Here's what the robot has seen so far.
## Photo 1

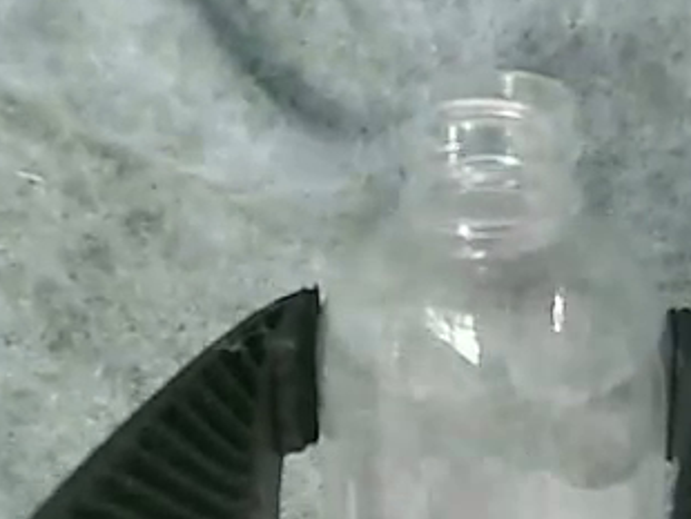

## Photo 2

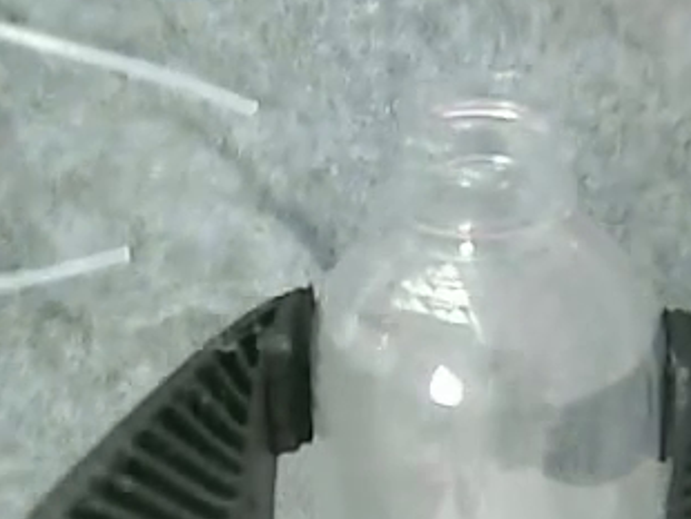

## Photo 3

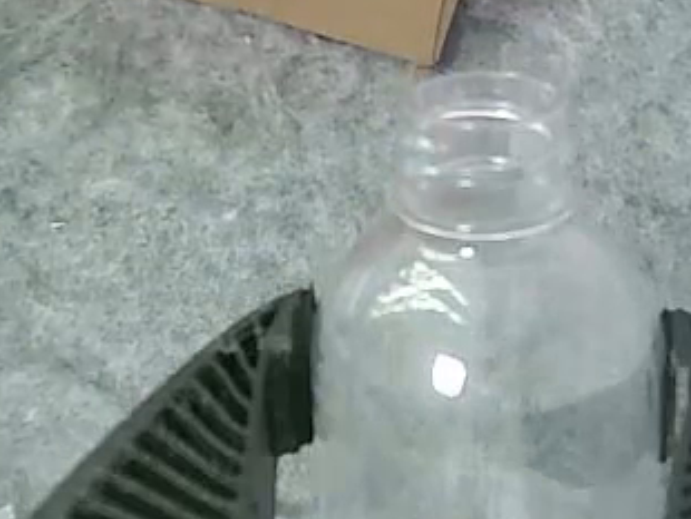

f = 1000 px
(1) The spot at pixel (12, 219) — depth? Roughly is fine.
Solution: 24 centimetres
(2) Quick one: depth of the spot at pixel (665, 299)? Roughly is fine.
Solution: 23 centimetres
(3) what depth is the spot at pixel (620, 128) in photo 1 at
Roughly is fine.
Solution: 13 centimetres
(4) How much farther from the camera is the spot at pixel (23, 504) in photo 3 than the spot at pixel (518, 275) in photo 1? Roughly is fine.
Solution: 9 centimetres
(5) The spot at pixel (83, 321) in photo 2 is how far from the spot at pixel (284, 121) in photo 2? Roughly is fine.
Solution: 6 centimetres
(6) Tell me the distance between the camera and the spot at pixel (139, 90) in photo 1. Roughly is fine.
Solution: 13 centimetres
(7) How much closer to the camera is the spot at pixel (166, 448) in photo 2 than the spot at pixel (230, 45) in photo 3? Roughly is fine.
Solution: 14 centimetres
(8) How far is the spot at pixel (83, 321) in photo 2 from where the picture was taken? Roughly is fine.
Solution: 23 centimetres
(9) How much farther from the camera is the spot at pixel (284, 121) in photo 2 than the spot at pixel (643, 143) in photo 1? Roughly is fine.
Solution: 10 centimetres
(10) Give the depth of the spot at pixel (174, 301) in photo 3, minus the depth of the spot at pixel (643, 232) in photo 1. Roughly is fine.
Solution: 10 centimetres
